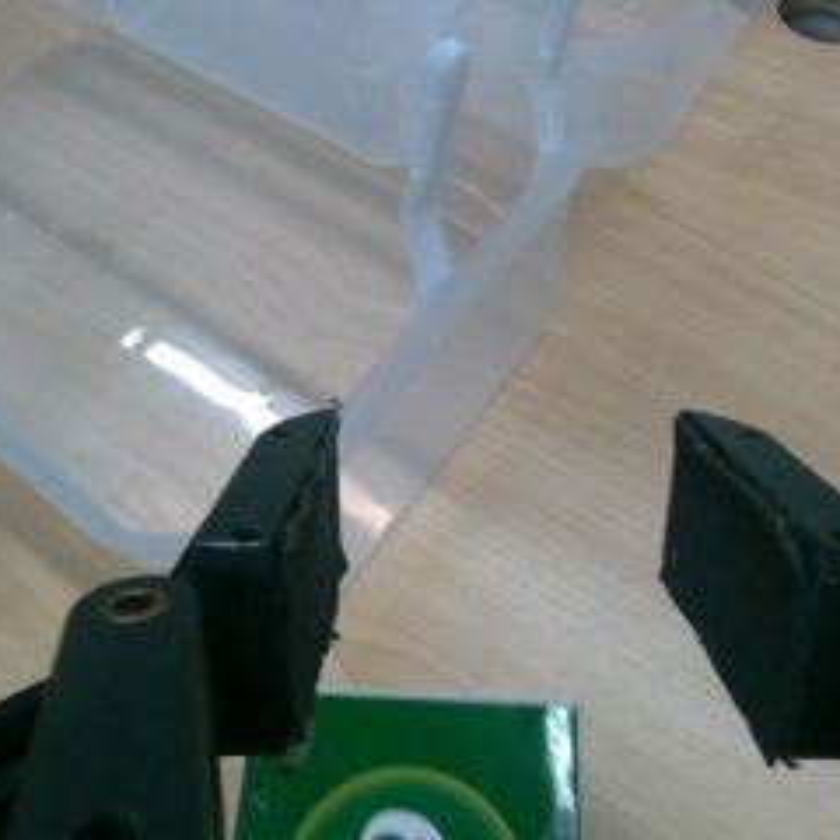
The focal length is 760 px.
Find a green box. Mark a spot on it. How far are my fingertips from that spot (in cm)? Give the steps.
Where the fingertips would meet: pixel (499, 464), depth ≈ 11.2 cm
Green box: pixel (421, 768), depth ≈ 16.6 cm
Ahead = object depth - fingertip depth = 16.6 - 11.2 = 5.4 cm
Right of the fingertips ≈ -1.3 cm
Down from the fingertips ≈ 7.0 cm
Distance = √(ahead² + right² + down²) = √(5.4² + (-1.3)² + 7.0²) = 8.9 cm
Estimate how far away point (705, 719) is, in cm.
23.6
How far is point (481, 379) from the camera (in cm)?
28.3
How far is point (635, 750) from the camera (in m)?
0.233
